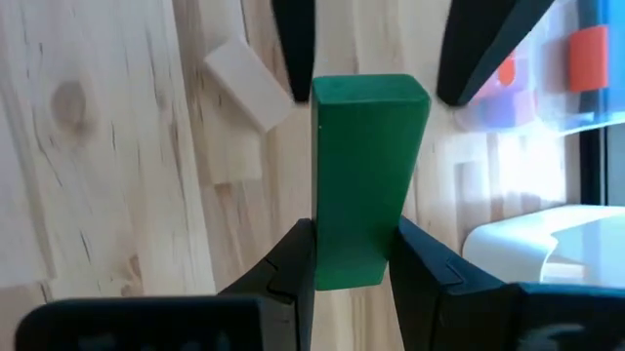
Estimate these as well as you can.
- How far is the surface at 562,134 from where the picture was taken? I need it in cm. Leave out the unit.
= 35.4
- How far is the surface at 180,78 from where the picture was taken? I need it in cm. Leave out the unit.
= 20.8
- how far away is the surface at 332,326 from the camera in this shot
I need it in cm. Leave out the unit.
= 26.3
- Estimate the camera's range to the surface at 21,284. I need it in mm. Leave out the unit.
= 184
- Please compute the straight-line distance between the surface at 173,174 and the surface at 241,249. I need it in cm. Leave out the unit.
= 7.1
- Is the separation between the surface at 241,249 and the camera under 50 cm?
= Yes
